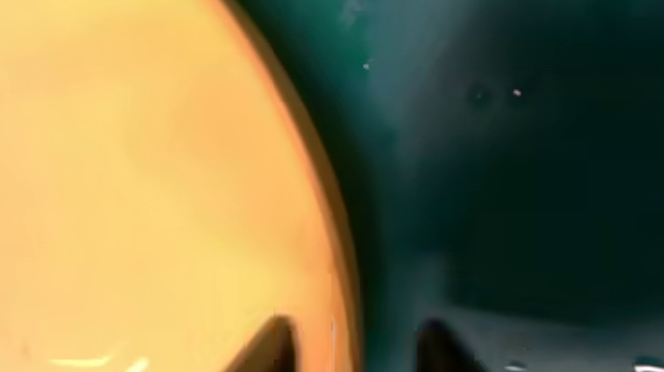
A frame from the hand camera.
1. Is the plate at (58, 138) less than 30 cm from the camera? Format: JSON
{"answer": true}
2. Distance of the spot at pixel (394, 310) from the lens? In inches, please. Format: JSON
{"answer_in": 4.4}
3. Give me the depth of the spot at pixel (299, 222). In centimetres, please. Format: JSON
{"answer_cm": 11.1}
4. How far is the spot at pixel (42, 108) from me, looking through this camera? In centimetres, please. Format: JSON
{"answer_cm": 13.2}
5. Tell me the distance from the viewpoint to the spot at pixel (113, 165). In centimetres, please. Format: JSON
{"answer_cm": 12.7}
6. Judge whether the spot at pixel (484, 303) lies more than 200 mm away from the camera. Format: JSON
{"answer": false}
